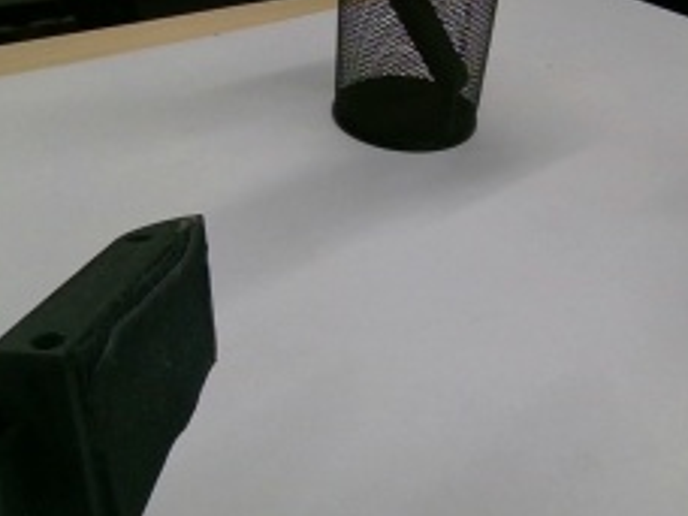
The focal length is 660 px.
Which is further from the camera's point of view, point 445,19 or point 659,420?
point 445,19

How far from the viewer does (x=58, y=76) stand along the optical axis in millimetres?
394

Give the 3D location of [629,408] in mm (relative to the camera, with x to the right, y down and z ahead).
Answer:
(98, 52, 217)

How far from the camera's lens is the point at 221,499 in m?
0.189

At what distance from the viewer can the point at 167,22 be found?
0.529m

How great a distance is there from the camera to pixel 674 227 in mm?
303

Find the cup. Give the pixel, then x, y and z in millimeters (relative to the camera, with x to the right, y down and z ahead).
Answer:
[414, 34], at (34, -106, 308)

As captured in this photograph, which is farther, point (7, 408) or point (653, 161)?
point (653, 161)

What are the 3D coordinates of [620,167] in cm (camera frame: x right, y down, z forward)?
(15.2, -5.0, 34.5)

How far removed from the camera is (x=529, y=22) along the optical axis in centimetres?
52.7

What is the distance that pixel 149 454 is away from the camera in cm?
8.6

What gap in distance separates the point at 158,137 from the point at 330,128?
8.9 cm

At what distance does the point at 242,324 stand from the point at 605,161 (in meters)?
0.224

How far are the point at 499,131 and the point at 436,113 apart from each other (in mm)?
55

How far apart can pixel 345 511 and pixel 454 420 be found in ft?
0.155

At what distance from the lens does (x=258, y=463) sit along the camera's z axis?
199 millimetres

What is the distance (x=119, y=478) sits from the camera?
0.078 meters

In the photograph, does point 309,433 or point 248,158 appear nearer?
point 309,433
